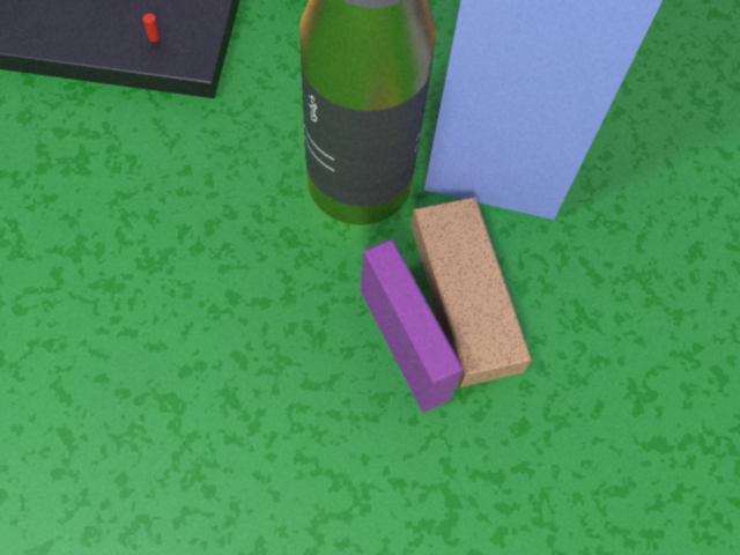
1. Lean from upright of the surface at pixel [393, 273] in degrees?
90
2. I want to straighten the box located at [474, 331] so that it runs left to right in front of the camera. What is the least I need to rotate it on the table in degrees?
76
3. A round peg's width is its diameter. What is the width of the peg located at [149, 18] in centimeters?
0.5
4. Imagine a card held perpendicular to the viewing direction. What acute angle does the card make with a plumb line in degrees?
65
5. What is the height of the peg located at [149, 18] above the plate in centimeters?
1.1
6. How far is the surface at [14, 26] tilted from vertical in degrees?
90
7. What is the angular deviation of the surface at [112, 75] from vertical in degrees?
1
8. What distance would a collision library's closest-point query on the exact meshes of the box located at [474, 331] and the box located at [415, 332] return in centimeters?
0.6
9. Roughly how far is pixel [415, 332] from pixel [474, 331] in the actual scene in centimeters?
3.3
